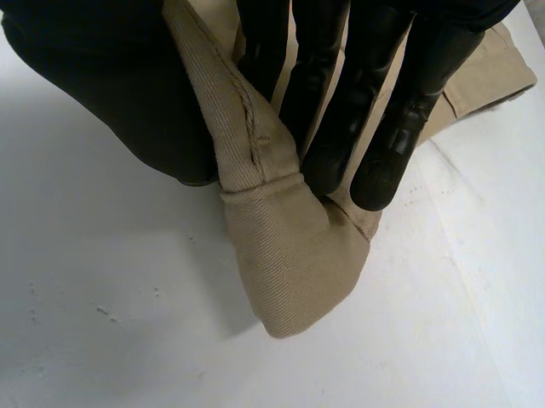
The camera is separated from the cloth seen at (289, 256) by ten centimetres.
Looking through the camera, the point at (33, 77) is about eleven centimetres away.
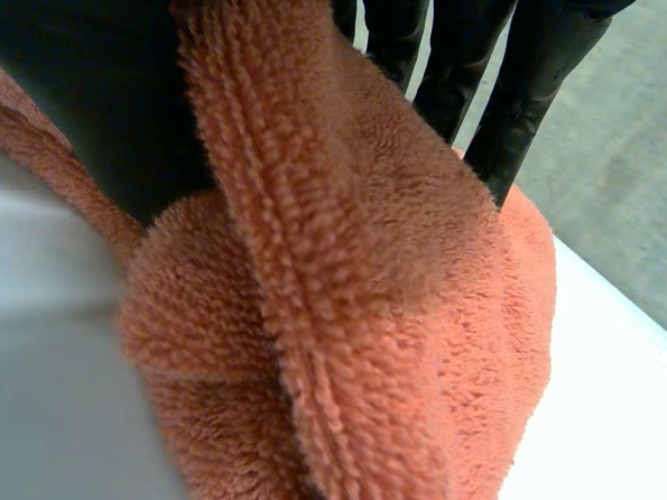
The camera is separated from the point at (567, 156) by fifty-nine centimetres.
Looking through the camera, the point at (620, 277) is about fifty-five centimetres away.
